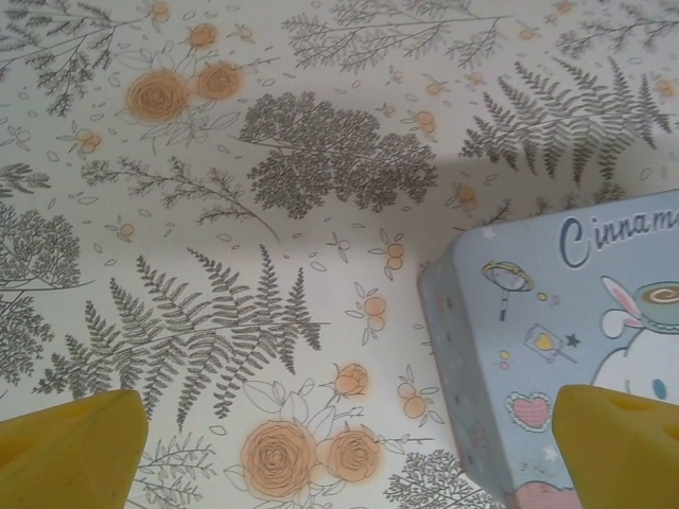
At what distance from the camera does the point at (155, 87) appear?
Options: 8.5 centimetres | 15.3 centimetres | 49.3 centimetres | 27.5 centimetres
27.5 centimetres
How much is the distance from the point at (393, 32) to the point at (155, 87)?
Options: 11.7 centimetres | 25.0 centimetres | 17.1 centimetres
17.1 centimetres
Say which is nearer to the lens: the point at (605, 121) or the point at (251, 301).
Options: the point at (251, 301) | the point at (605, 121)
the point at (251, 301)
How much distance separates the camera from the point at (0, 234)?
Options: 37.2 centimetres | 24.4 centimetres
24.4 centimetres
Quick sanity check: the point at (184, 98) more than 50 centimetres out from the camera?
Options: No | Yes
No
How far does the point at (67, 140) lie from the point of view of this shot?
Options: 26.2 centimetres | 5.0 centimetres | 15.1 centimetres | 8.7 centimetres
26.2 centimetres
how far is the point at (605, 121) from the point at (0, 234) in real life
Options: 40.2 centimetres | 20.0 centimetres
40.2 centimetres
